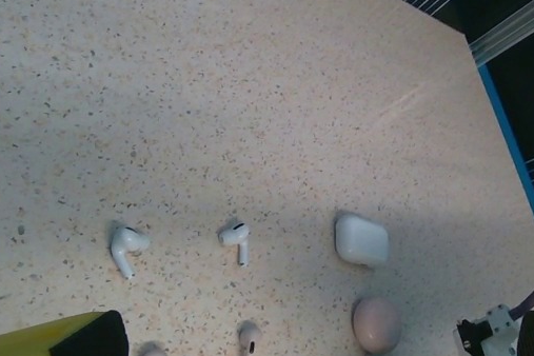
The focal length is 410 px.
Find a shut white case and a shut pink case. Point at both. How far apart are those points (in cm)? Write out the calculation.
Shut white case: pixel (360, 239), depth ~ 37.4 cm
Shut pink case: pixel (377, 323), depth ~ 34.8 cm
Offset across the image ~ 6.9 cm
Depth offset = 37.4 - 34.8 = 2.6 cm
Straight-line distance = sqrt(offset across the image**2 + depth offset**2) = sqrt(6.9**2 + 2.6**2) = 7.4 cm
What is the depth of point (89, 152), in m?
0.27
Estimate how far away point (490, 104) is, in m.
0.76
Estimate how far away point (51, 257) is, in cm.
23.7
